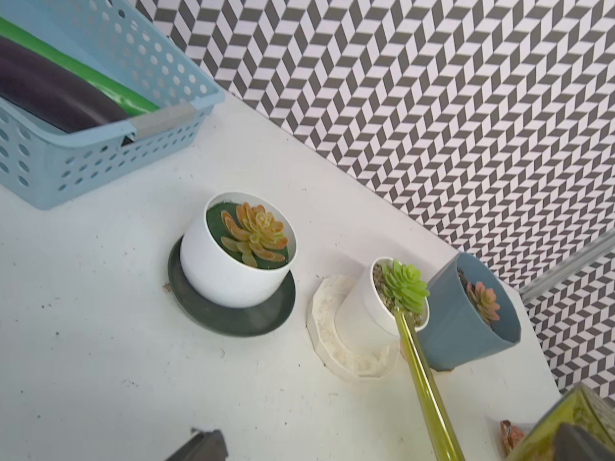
[request] Does the green succulent at 403,286 surpass 0.03 m in width? (yes/no)
[reply] Yes.
